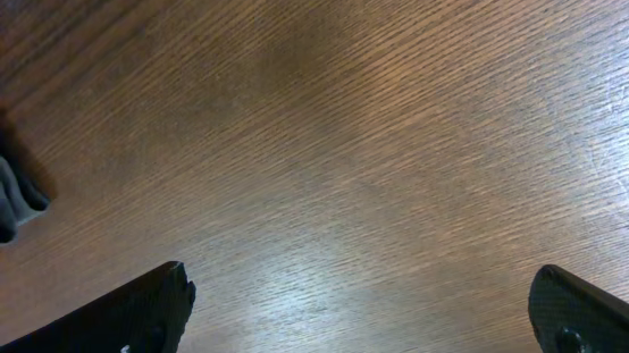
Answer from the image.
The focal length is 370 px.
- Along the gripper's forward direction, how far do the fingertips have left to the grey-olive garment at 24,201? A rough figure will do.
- 0.13 metres more.
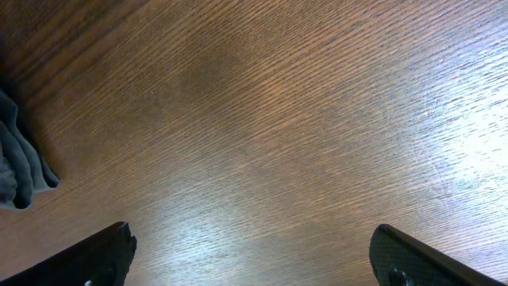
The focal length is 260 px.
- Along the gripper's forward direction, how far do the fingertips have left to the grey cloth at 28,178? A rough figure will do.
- 0.12 metres more.
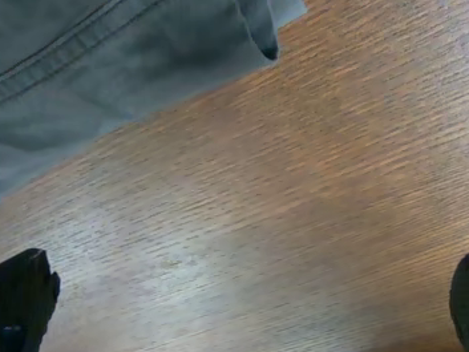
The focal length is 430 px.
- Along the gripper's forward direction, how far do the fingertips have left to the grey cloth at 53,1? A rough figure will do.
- 0.08 metres more.
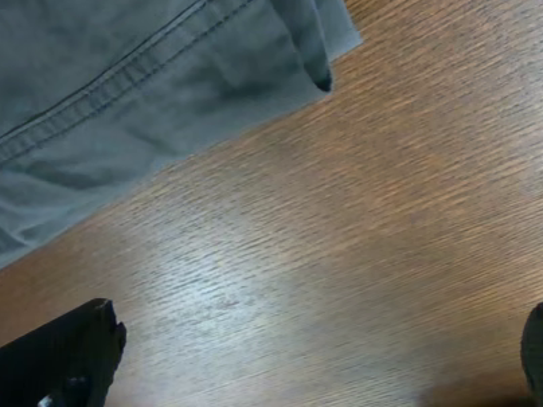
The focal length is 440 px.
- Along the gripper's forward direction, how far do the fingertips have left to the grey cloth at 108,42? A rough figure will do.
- 0.08 metres more.
